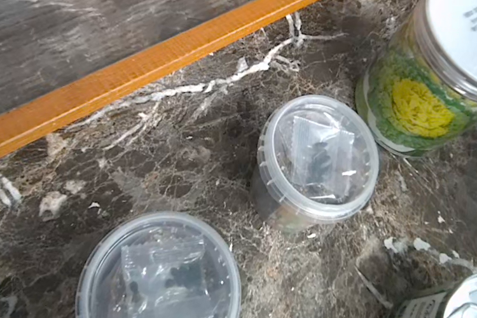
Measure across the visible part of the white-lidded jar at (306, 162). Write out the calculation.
Physical span ≈ 6.9 cm
Edge pixels: (257, 154), (377, 174)
Span in pixels = sqrt((377 - 257)^2 + (174 - 154)^2) = 122 px
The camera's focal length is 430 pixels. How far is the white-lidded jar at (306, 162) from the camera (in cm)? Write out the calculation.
Distance from the camera = focal length * physical span / span in pixels = 430 * 6.9 / 122 = 24.3 cm
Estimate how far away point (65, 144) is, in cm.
26.3
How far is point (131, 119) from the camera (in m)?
0.282
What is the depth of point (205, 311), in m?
0.189
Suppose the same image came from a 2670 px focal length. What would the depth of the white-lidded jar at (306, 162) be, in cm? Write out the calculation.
Distance from the camera = focal length * physical span / span in pixels = 2670 * 6.9 / 122 = 151.0 cm
